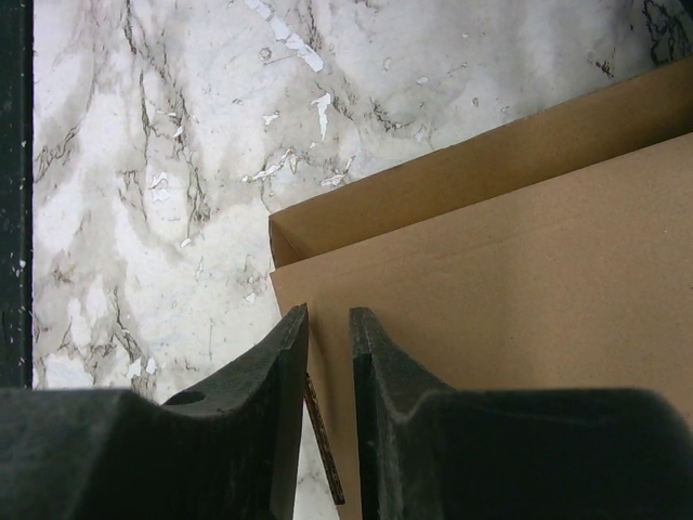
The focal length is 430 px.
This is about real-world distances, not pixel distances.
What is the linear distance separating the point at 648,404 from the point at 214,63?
220 mm

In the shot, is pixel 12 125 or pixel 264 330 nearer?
pixel 264 330

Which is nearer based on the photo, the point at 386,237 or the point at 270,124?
the point at 386,237

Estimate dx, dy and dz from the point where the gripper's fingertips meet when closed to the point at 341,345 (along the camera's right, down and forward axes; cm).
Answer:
(0.4, 1.1, 0.3)

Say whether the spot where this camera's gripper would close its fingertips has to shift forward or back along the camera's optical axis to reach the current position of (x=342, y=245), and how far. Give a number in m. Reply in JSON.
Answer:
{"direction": "forward", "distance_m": 0.021}

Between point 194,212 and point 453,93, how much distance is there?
0.431 feet

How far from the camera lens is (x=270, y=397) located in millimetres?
78

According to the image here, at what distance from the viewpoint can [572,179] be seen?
0.430ft

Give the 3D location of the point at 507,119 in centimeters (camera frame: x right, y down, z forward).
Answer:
(6.2, -5.6, 16.6)

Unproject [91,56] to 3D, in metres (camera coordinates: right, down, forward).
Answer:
(-0.138, -0.110, 0.226)

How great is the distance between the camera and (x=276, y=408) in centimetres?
7.9

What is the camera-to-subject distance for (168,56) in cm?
21.1

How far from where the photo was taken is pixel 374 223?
6.52 inches

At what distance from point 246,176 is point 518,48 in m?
0.127

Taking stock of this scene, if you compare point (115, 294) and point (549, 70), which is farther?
point (115, 294)

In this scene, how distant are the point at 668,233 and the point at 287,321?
0.115m

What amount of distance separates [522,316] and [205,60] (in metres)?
0.184

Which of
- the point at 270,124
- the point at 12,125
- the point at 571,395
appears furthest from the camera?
the point at 12,125

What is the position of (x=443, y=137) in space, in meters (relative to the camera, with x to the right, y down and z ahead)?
(0.039, -0.051, 0.174)

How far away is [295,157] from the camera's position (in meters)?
0.193

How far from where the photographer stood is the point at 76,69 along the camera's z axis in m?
0.229

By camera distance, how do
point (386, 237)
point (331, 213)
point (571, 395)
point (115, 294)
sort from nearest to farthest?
point (571, 395)
point (386, 237)
point (331, 213)
point (115, 294)

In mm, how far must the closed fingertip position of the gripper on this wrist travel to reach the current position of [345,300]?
8

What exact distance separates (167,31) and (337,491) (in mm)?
224

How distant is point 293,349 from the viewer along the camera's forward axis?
0.104 m

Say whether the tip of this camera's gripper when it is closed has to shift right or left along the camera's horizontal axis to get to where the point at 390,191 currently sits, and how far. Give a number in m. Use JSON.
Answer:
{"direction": "right", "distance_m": 0.023}

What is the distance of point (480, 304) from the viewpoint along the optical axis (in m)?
0.139
